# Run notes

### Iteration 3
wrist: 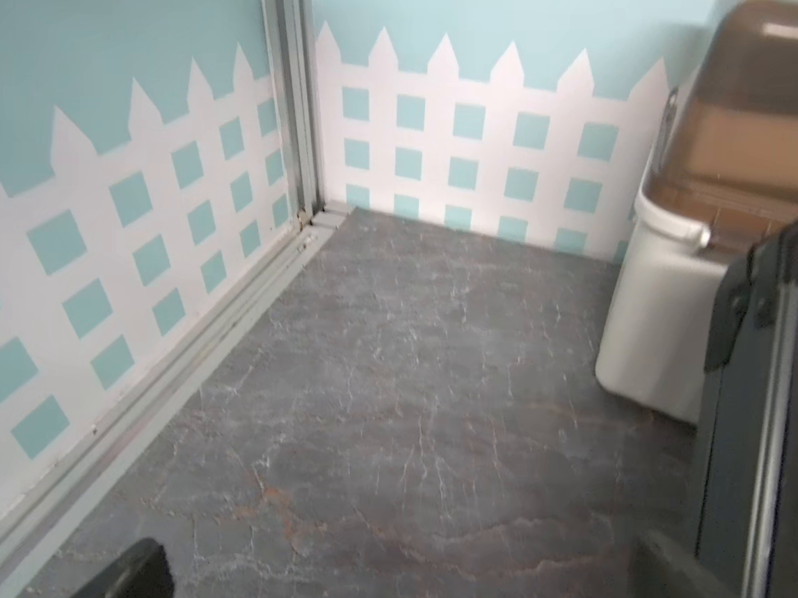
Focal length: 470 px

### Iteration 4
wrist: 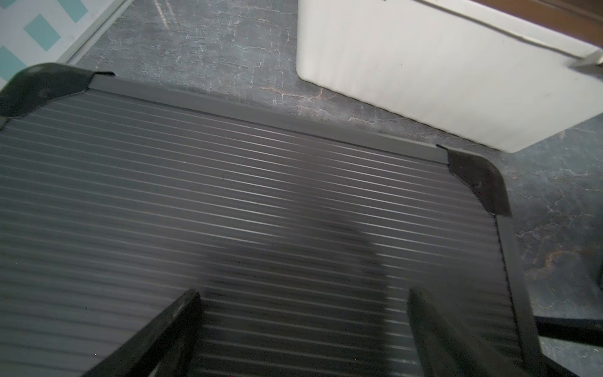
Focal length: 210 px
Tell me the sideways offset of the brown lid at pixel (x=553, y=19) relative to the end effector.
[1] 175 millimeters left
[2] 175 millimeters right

2

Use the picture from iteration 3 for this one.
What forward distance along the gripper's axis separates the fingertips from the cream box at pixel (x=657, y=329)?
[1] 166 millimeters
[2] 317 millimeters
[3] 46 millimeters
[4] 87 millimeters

1

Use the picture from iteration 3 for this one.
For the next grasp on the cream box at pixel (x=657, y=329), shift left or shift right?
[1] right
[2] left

1

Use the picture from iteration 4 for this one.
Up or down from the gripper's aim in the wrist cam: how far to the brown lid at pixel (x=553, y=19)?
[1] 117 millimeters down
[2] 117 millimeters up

2

